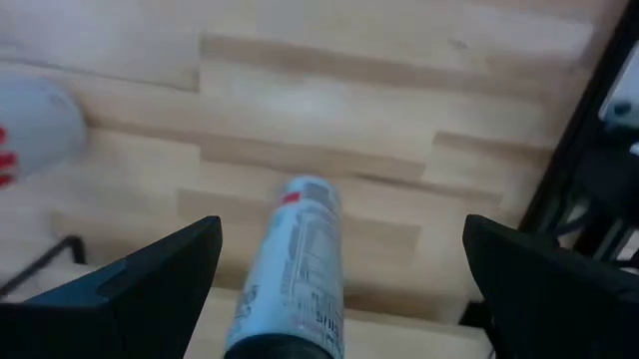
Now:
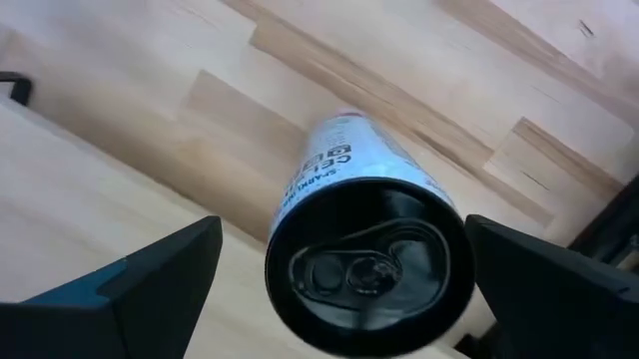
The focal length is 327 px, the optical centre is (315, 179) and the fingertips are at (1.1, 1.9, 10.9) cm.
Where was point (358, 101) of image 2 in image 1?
[301, 168]
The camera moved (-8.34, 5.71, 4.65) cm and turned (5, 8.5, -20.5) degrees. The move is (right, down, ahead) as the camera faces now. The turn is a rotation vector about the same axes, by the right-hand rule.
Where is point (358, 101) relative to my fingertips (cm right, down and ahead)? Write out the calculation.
Match in image 1: (301, 168)
Lens distortion: small
With the camera's turn undone = (301, 168) rotated by (-5, -8.5, 20.5) degrees = (252, 183)
Disparity in x = 252 - 358 = -106 px
Pixels from centre = 252 - 315 = -63 px
Depth = (focal length * move right - pixels from centre * move ahead) / disparity = (327 * (-8.34) - (-63) * 4.65) / (-106) = (-2727.18 - (-292.95)) / (-106) = -2434.23 / (-106) = 23.0 cm
Right of the camera = (x - centre x) * depth / focal length = (358 - 315) * 23.0 / 327 = 3.0 cm
Down from the camera = (y - centre y) * depth / focal length = (101 - 179) * 23.0 / 327 = -5.5 cm
From the fingertips = (right, down, depth) - fingertips = (3.0, -5.5, 23.0) - (1.1, 1.9, 10.9) = (1.9, -7.4, 12.1) cm
Is that point where the fingertips would close? no
